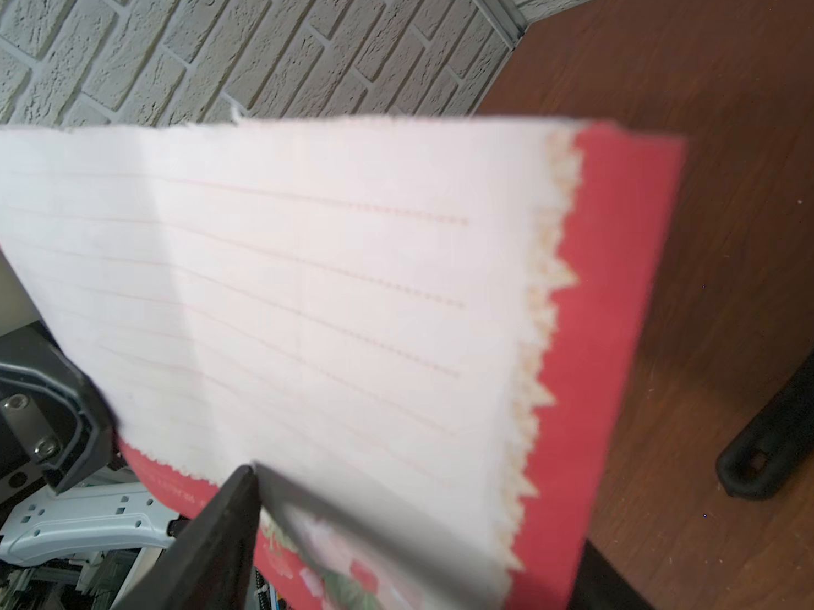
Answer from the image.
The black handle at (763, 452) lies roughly two hundred twenty-five millimetres from the fingertips.
